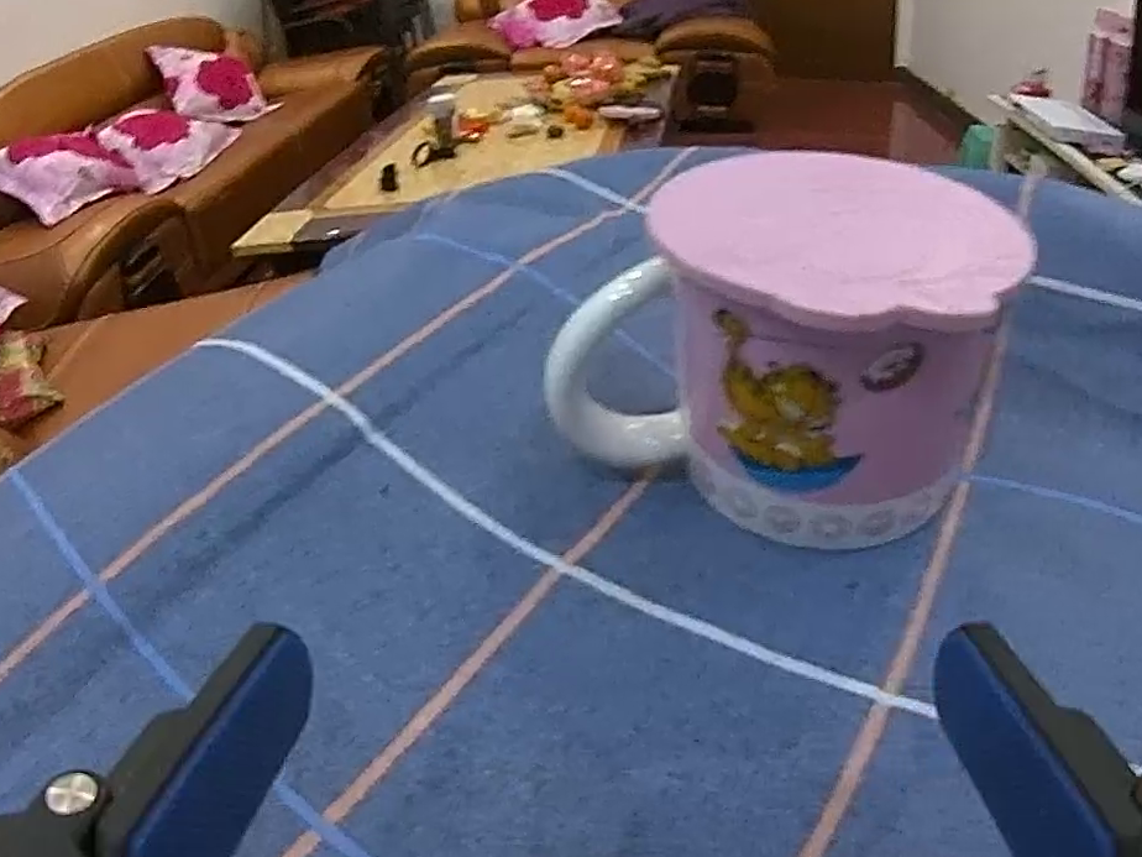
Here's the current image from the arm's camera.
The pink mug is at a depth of 15.5 cm.
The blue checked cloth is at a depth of 13.5 cm.
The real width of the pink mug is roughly 9.5 cm.
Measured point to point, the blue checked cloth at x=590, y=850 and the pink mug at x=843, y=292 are 12.7 cm apart.
